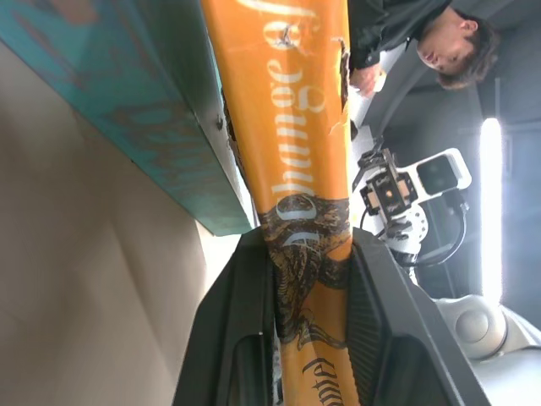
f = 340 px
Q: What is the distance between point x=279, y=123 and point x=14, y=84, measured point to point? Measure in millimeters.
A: 66 millimeters
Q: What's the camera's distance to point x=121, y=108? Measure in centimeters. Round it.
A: 10 centimeters.
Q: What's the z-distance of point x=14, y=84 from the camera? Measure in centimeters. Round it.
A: Maybe 8 centimeters.
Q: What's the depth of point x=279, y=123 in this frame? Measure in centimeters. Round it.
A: It's 6 centimeters away.
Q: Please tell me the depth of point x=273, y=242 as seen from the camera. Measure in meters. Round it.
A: It's about 0.07 meters away.
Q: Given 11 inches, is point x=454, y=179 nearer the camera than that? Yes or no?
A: no
